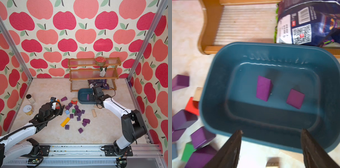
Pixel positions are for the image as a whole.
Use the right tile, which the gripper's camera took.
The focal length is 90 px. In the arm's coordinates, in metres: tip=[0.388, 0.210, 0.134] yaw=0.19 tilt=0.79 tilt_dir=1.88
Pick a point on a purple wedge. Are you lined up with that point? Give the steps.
Purple wedge: pixel (263, 89)
Where the gripper would land, going straight down: (276, 123)
Gap right in the picture ≈ -0.025 m
Gap up in the picture ≈ 0.066 m
Picture right, in the arm's axes = (cos(yaw), sin(yaw)) = (cos(0.19), sin(0.19)) = (0.982, 0.189)
Picture up, in the arm's axes = (-sin(yaw), cos(yaw)) = (-0.189, 0.982)
Move = gap right * picture right + gap up * picture up = -0.025 * (0.982, 0.189) + 0.066 * (-0.189, 0.982) = (-0.037, 0.060) m
New position = tip + move = (0.388, 0.210) + (-0.037, 0.060) = (0.351, 0.270) m
Length of the move = sqrt((-0.037)^2 + 0.060^2) = 0.070 m
Lined up (within 0.02 m)? 0.070 >= 0.02, so no
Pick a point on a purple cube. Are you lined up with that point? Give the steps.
Purple cube: pixel (295, 98)
Where the gripper would land, going straight down: (276, 123)
Gap right in the picture ≈ 0.039 m
Gap up in the picture ≈ 0.045 m
Picture right, in the arm's axes = (cos(yaw), sin(yaw)) = (cos(0.19), sin(0.19)) = (0.982, 0.189)
Picture up, in the arm's axes = (-sin(yaw), cos(yaw)) = (-0.189, 0.982)
Move = gap right * picture right + gap up * picture up = 0.039 * (0.982, 0.189) + 0.045 * (-0.189, 0.982) = (0.030, 0.052) m
New position = tip + move = (0.388, 0.210) + (0.030, 0.052) = (0.418, 0.262) m
Length of the move = sqrt(0.030^2 + 0.052^2) = 0.060 m
Lined up (within 0.02 m)? 0.060 >= 0.02, so no
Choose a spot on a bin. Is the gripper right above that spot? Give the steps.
Bin: pixel (216, 87)
Where the gripper would land, going straight down: (276, 123)
Gap right in the picture ≈ -0.128 m
Gap up in the picture ≈ 0.069 m
Picture right, in the arm's axes = (cos(yaw), sin(yaw)) = (cos(0.19), sin(0.19)) = (0.982, 0.189)
Picture up, in the arm's axes = (-sin(yaw), cos(yaw)) = (-0.189, 0.982)
Move = gap right * picture right + gap up * picture up = -0.128 * (0.982, 0.189) + 0.069 * (-0.189, 0.982) = (-0.139, 0.044) m
New position = tip + move = (0.388, 0.210) + (-0.139, 0.044) = (0.249, 0.254) m
Length of the move = sqrt((-0.139)^2 + 0.044^2) = 0.146 m
Lined up (within 0.02 m)? 0.146 >= 0.02, so no
